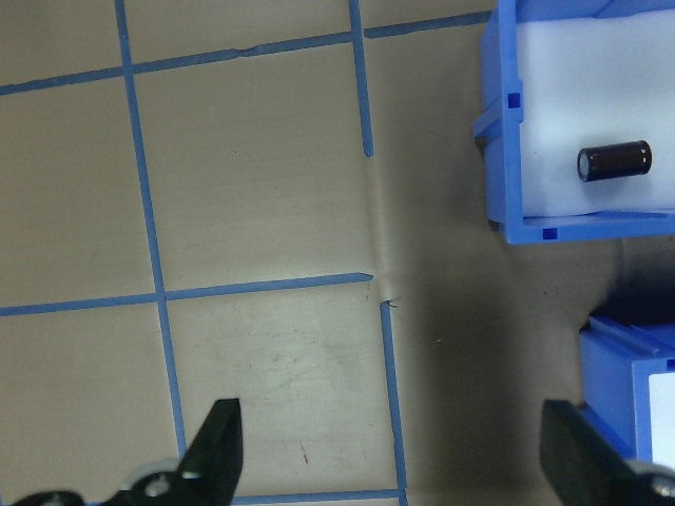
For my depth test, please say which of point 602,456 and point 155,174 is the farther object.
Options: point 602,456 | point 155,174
point 155,174

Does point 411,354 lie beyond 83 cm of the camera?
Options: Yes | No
No

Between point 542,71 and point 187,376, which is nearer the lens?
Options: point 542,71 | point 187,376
point 542,71

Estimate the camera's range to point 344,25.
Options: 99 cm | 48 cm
48 cm

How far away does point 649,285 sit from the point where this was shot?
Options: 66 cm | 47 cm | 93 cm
47 cm

